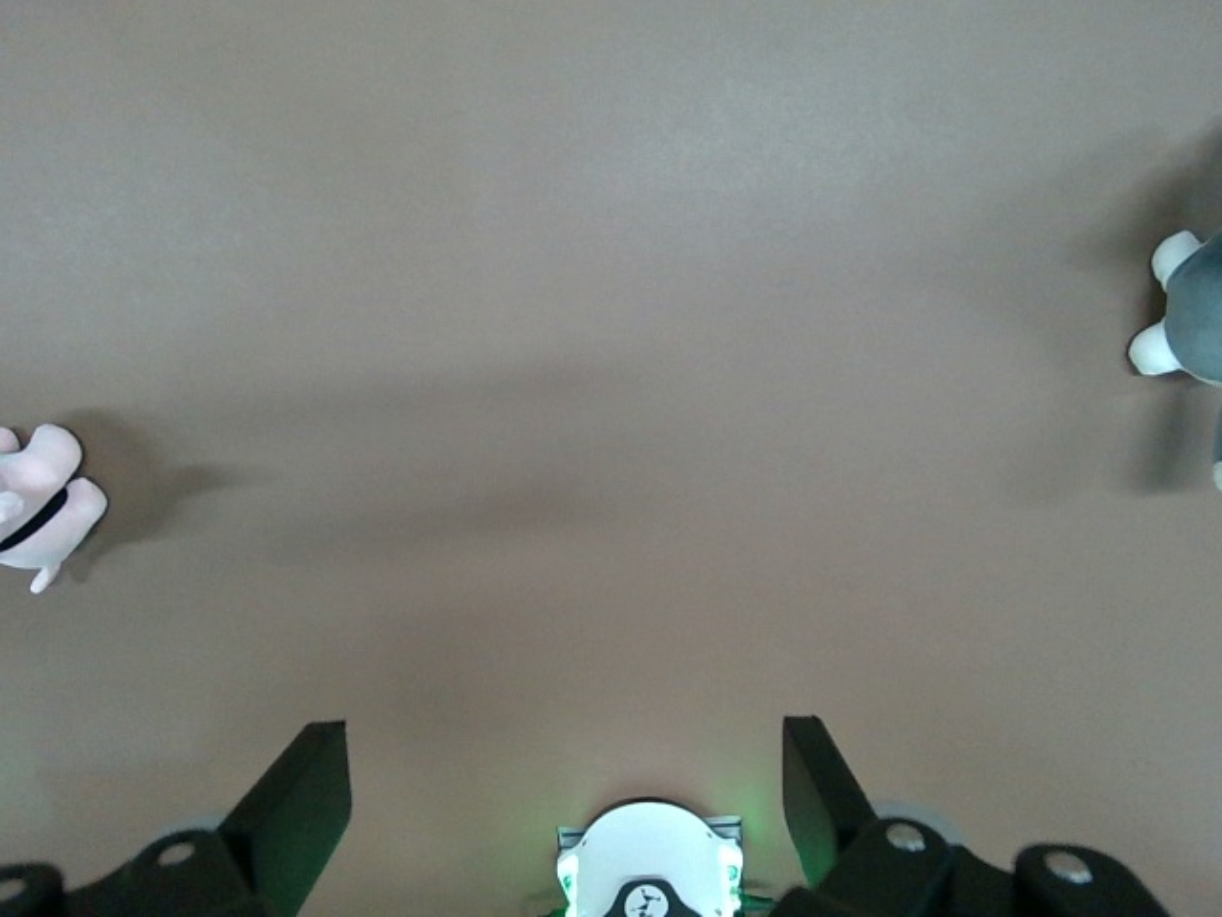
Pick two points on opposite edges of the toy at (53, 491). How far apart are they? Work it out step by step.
True span ≈ 13.6 cm
Endpoints: (53, 426), (53, 579)
Span in pixels = 579 - 426 = 153 px
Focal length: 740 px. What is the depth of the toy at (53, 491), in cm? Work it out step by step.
Depth = focal length × true span / span in pixels = 740 × 13.6 / 153 = 65.8 cm
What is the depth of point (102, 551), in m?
0.666
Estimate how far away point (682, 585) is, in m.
0.666
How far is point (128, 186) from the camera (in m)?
0.575
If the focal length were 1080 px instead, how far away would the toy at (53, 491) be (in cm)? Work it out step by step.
Depth = focal length × true span / span in pixels = 1080 × 13.6 / 153 = 96.0 cm
